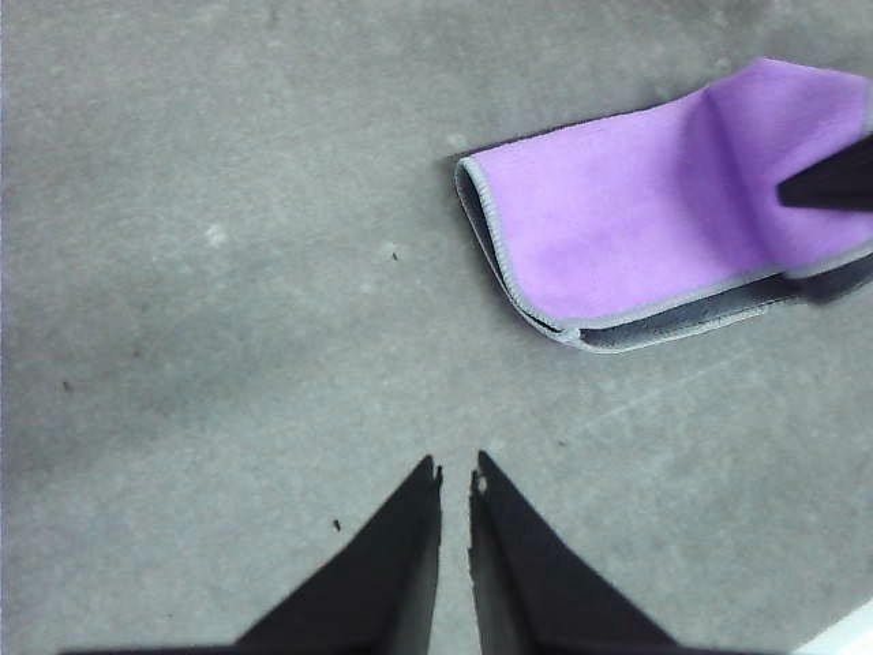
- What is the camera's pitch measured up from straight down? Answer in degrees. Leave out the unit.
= 16
